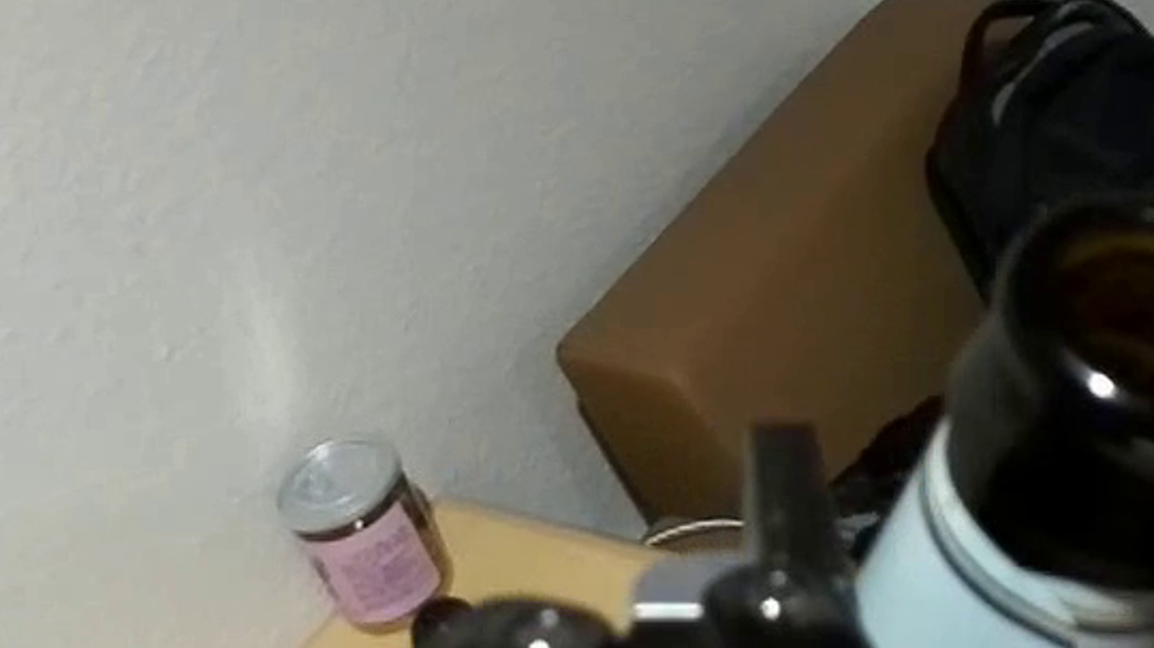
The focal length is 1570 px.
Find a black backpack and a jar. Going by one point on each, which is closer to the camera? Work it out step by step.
Black backpack: at (1075, 116), depth ≈ 126.4 cm
Jar: at (355, 507), depth ≈ 103.1 cm
Depths: 103.1 < 126.4
Closer to the camera: jar
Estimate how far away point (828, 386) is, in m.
1.202
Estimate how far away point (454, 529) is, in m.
1.146
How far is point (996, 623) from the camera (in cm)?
13.2
